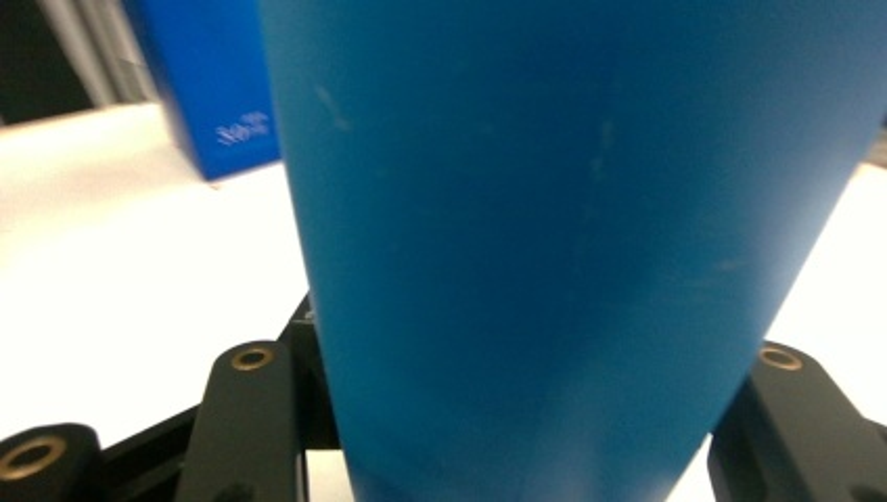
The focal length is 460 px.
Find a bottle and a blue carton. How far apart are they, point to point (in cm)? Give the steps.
Bottle: pixel (544, 189), depth ≈ 3.8 cm
Blue carton: pixel (214, 95), depth ≈ 29.7 cm
Offset across the image ≈ 18.6 cm
Depth offset = 29.7 - 3.8 = 25.9 cm
Total distance = √(offset across the image² + depth offset²) = √(18.6² + 25.9²) = 31.9 cm
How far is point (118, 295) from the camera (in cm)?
23.0
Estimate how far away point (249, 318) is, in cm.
21.5
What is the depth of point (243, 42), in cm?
29.3
